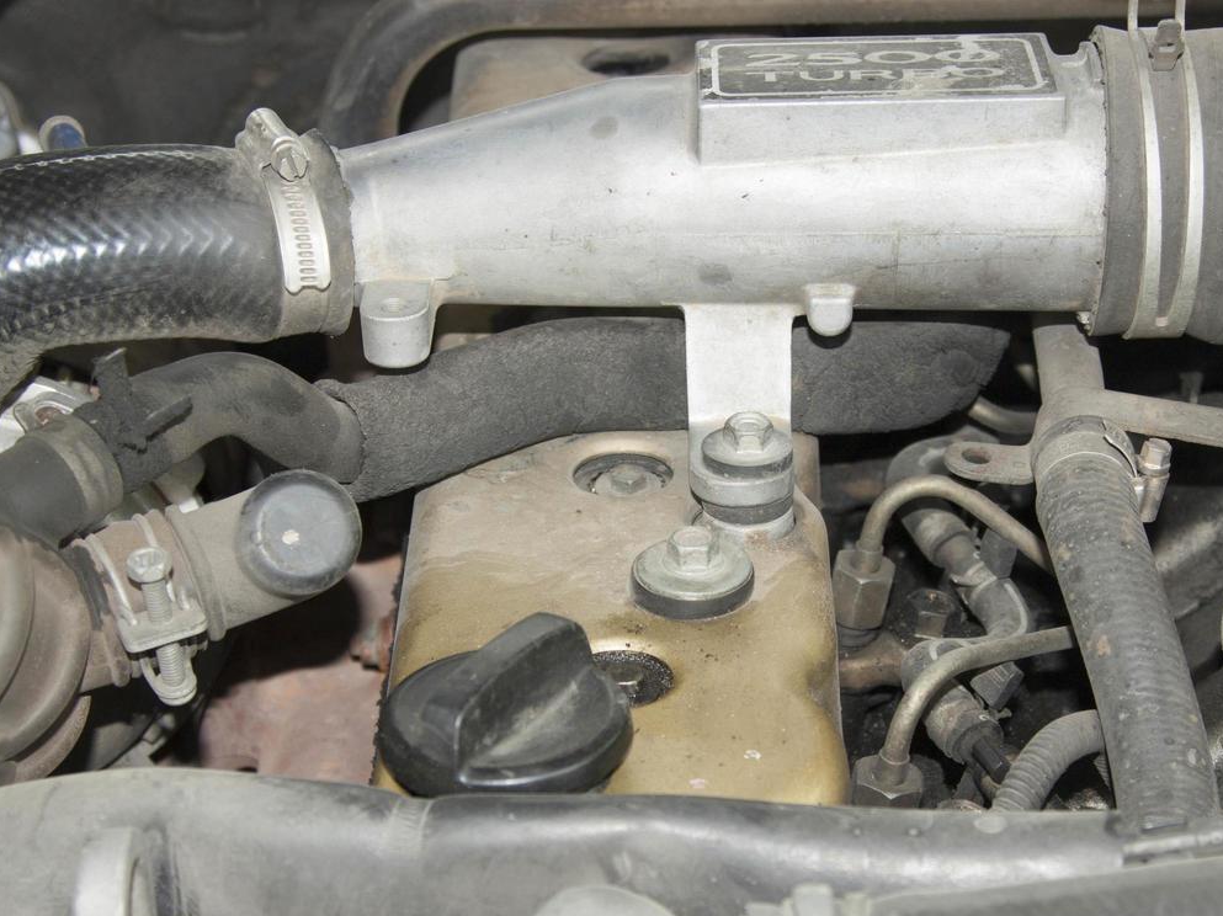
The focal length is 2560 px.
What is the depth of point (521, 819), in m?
0.629
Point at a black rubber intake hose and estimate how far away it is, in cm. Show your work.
Pixel: (644, 392)
Edge pixels: (356, 413), (1003, 347)
Size in the image = √((1003 - 356)² + (413 - 347)²) = 650 px
True size ≈ 20.2 cm
Distance = focal length · true size / size in the image = 2560 · 20.2 / 650 = 79.6 cm
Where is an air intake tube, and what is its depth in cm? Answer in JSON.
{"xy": [73, 273], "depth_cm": 71.9}
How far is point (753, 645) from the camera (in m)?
0.723
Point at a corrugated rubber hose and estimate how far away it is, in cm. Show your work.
Pixel: (1122, 628)
Edge pixels: (1064, 432), (1180, 816)
Size in the image = √((1180 - 1064)² + (816 - 432)²) = 401 px
True size ≈ 10.8 cm
Distance = focal length · true size / size in the image = 2560 · 10.8 / 401 = 68.9 cm
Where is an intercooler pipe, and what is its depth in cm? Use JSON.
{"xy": [674, 220], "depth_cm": 74.4}
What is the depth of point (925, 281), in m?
0.751
